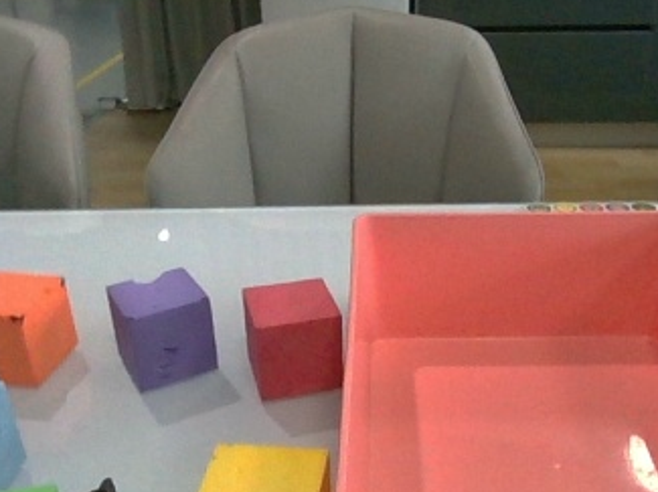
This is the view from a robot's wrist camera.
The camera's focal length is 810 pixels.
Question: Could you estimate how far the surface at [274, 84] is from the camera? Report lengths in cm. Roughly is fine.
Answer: approx. 105 centimetres

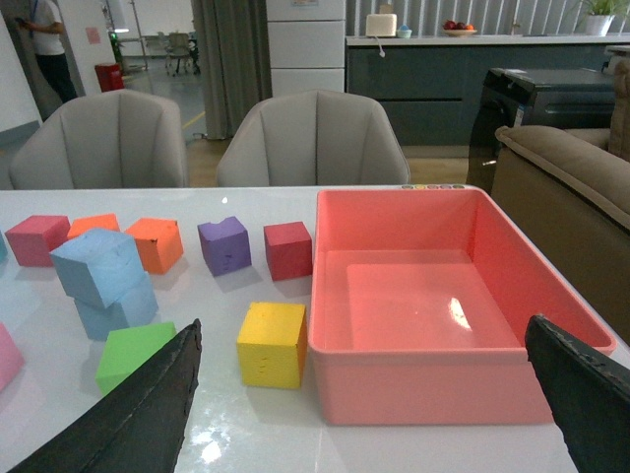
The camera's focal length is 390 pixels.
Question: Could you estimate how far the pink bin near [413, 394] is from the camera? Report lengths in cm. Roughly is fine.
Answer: approx. 34 centimetres

